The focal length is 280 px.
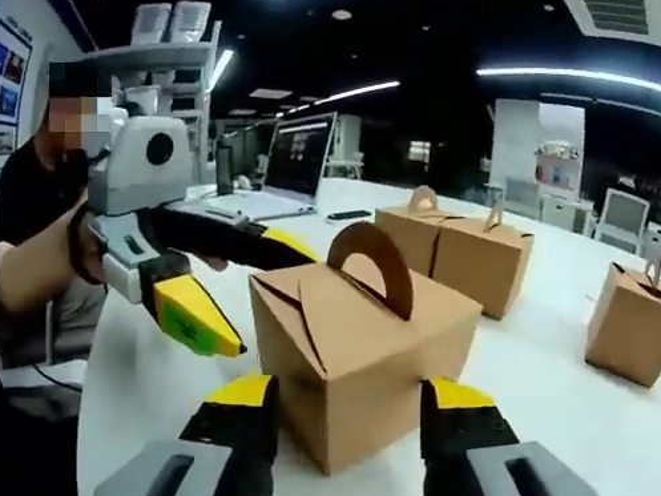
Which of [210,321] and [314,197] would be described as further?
[314,197]

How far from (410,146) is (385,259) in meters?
5.53

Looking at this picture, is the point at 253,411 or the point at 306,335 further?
the point at 306,335

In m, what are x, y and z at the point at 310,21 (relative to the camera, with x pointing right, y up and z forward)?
(-0.297, 2.745, 2.601)

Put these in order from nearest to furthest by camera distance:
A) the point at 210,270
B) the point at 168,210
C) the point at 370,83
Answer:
the point at 168,210
the point at 210,270
the point at 370,83

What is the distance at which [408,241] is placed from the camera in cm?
33.2

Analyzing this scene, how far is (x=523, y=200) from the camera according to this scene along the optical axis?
2.62 m

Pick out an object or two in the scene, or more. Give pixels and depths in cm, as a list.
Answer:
- laptop (275, 174): 88.6 cm

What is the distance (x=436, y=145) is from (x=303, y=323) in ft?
17.98

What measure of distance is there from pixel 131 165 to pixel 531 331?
0.37m

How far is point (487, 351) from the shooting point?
20.8 cm

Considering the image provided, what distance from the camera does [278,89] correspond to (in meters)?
5.07

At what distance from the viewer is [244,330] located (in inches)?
9.54

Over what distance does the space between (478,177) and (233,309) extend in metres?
5.25

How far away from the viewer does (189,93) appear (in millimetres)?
2808

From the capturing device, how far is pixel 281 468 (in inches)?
4.61

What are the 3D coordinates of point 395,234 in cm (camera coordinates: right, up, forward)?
(8.1, 1.7, 34.6)

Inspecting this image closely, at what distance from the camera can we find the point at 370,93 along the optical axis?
511.9 centimetres
